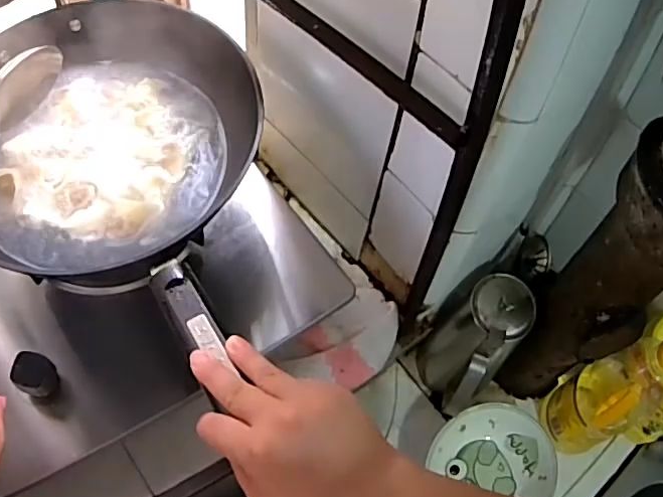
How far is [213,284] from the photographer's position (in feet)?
2.12

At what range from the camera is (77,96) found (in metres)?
0.60

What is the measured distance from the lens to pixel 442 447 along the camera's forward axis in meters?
0.78

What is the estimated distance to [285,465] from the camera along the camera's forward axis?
1.072 feet

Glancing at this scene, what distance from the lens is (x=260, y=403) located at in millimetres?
357

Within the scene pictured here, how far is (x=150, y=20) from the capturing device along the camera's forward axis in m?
0.50

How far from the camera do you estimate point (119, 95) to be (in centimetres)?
61.3

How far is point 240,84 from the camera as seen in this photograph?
568 millimetres

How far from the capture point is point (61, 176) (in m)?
0.56
